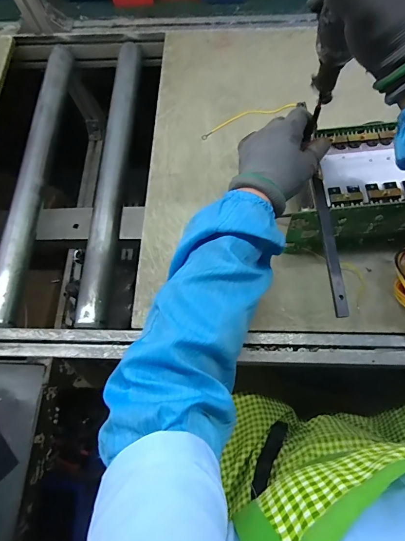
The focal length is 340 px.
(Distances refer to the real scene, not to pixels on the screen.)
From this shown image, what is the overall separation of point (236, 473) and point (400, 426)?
299 millimetres

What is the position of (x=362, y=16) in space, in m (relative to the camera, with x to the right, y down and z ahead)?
(0.114, -0.179, 0.228)

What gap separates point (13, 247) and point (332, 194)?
0.51 metres

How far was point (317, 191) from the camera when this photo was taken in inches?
15.71

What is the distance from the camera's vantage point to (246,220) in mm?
318

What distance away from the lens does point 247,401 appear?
0.59 meters

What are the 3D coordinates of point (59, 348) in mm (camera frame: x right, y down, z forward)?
(-200, 109, 502)

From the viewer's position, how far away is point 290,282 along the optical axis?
0.50m

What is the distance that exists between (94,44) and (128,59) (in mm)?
113

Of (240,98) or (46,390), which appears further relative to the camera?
(240,98)

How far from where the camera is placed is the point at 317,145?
387 mm

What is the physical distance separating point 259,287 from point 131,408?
154 millimetres

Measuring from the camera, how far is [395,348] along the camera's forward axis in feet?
1.49

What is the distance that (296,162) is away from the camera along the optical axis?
0.35 m

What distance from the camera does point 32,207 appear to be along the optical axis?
0.61m

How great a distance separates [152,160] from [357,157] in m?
0.34

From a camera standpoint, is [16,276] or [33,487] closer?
[33,487]

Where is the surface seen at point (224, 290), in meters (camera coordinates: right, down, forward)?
(0.021, 0.018, 0.315)

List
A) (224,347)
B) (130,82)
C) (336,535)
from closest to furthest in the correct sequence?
(336,535), (224,347), (130,82)

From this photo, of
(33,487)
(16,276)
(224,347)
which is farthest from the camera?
(16,276)

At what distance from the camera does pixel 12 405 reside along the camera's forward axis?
1.562 feet

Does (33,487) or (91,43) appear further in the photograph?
(91,43)

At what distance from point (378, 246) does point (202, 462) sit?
1.317ft
